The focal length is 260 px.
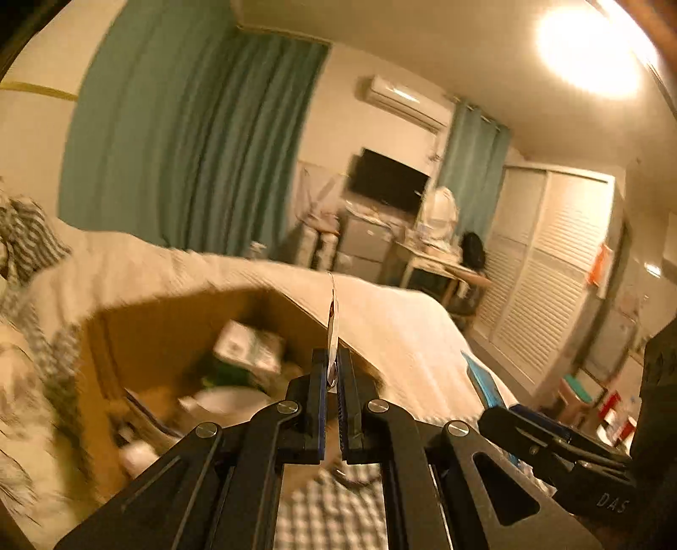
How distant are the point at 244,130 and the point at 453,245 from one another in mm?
2290

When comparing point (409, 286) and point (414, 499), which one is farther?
point (409, 286)

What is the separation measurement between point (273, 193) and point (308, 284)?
5.784ft

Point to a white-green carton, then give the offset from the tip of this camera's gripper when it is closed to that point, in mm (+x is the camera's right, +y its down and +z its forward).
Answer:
[250, 347], offset (-92, 35, 163)

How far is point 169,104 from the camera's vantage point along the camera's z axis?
42.00 inches

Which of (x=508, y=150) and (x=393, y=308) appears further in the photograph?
(x=508, y=150)

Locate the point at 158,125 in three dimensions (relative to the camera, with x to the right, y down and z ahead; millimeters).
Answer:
(-1013, -976, 1078)

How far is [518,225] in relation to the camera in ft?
6.745

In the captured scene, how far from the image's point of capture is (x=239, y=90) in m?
1.706

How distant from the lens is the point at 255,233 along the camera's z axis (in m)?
2.215

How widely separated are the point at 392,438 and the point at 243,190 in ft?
7.613

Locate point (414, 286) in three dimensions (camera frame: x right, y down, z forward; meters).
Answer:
(0.741, -0.016, 2.168)

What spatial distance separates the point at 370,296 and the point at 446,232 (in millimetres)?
2124

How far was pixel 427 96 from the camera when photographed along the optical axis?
190.4 cm

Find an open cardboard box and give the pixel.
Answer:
(169, 322)

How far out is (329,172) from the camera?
6.945 ft

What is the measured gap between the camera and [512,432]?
98 millimetres

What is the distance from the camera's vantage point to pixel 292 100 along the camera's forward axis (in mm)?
1823

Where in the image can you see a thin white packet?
(332, 326)

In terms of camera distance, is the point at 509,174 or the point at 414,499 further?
the point at 509,174
